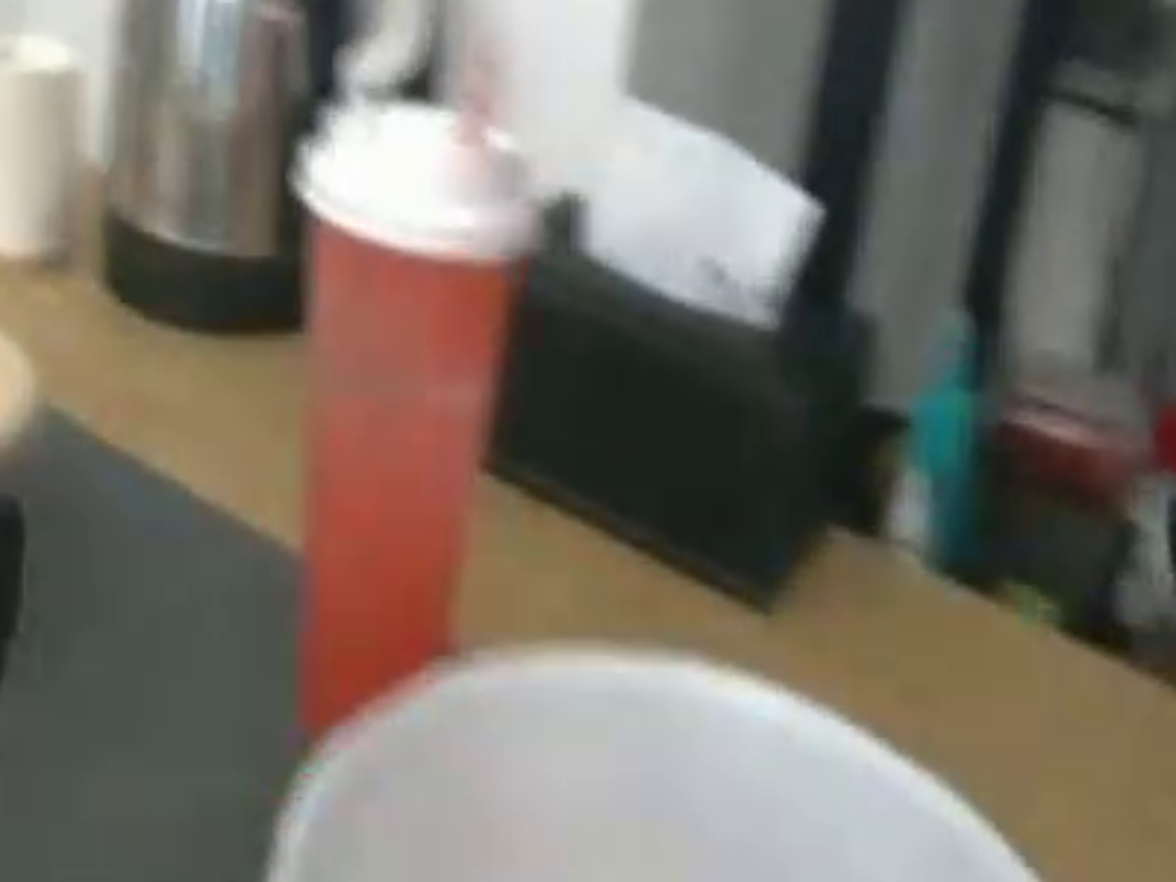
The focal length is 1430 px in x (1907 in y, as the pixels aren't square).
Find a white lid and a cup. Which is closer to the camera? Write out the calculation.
White lid: pixel (418, 177), depth ~ 51.0 cm
Cup: pixel (27, 83), depth ~ 87.0 cm
Compare the depths: 51.0 < 87.0
Closer: white lid
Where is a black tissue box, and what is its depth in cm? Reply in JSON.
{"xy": [683, 427], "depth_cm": 73.5}
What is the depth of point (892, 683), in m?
0.700
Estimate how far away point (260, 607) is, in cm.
65.7
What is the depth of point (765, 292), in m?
0.752
